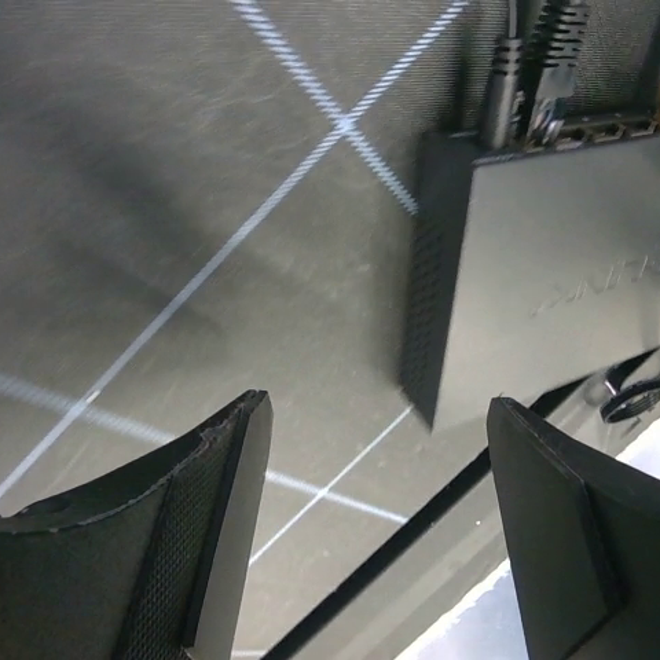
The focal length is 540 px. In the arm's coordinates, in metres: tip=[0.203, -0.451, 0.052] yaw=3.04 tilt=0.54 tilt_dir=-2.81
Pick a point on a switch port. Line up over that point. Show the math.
Switch port: pixel (557, 131)
Going straight down, the gripper lands at: (327, 331)
Offset right in the image ≈ 0.064 m
Offset up in the image ≈ 0.060 m
Image right, in the arm's axes = (cos(yaw), sin(yaw)) = (cos(3.04), sin(3.04)) = (-0.995, 0.101)
Image up, in the arm's axes = (-sin(yaw), cos(yaw)) = (-0.101, -0.995)
Move = offset right * image right + offset up * image up = 0.064 * (-0.995, 0.101) + 0.060 * (-0.101, -0.995) = (-0.070, -0.053) m
New position = tip + move = (0.203, -0.451) + (-0.070, -0.053) = (0.133, -0.504) m
Length of the move = sqrt((-0.070)^2 + (-0.053)^2) = 0.088 m
Lined up before moving (within 0.02 m)? 0.088 >= 0.02, so no
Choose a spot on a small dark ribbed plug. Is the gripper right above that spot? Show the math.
Small dark ribbed plug: pixel (554, 62)
Going straight down, the gripper lands at: (327, 331)
Offset right in the image ≈ 0.059 m
Offset up in the image ≈ 0.077 m
Image right, in the arm's axes = (cos(yaw), sin(yaw)) = (cos(3.04), sin(3.04)) = (-0.995, 0.101)
Image up, in the arm's axes = (-sin(yaw), cos(yaw)) = (-0.101, -0.995)
Move = offset right * image right + offset up * image up = 0.059 * (-0.995, 0.101) + 0.077 * (-0.101, -0.995) = (-0.066, -0.071) m
New position = tip + move = (0.203, -0.451) + (-0.066, -0.071) = (0.137, -0.522) m
Length of the move = sqrt((-0.066)^2 + (-0.071)^2) = 0.097 m
Lined up (within 0.02 m)? 0.097 >= 0.02, so no
